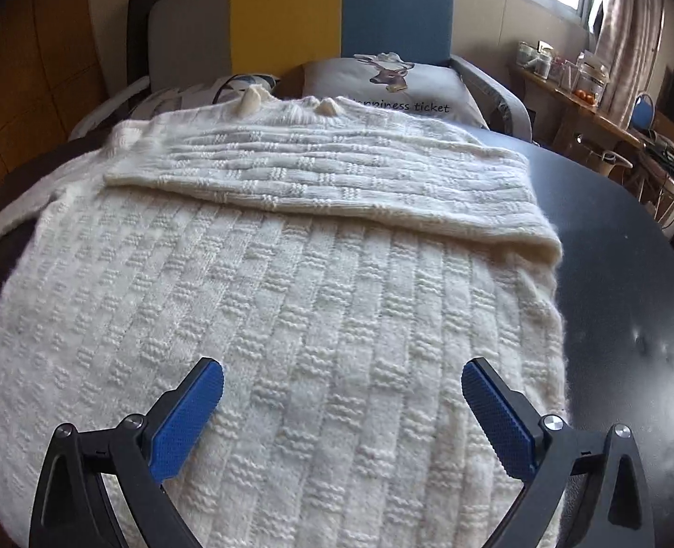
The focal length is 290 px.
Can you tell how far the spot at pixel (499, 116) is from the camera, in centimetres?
Approximately 53.9 cm
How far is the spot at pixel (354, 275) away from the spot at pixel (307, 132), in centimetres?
Approximately 15.9 cm
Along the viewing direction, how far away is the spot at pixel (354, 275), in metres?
Approximately 0.153 m
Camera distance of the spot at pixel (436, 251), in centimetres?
Approximately 16.5 cm
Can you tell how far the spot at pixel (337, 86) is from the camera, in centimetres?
Approximately 65.4 cm
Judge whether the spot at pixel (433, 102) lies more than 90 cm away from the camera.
No
